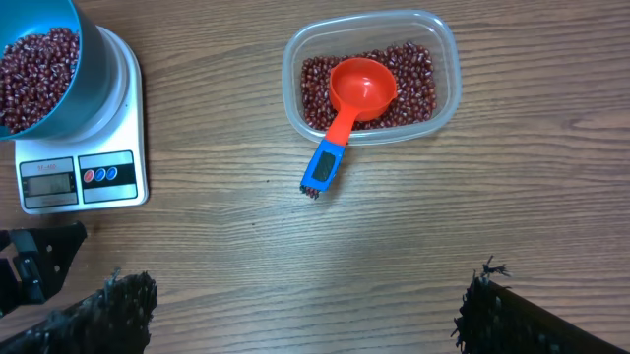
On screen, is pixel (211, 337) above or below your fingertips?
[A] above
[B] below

[B] below

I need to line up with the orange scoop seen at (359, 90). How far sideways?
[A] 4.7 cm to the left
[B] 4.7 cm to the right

[B] 4.7 cm to the right

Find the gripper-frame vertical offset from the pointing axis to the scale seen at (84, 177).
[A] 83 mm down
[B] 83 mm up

[A] 83 mm down

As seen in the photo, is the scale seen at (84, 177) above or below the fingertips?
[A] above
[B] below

[A] above

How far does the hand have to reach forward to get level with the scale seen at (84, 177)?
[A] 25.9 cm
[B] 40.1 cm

[A] 25.9 cm

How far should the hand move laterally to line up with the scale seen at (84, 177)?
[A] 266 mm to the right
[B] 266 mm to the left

[B] 266 mm to the left

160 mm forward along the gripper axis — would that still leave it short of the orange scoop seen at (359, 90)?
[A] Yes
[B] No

[A] Yes

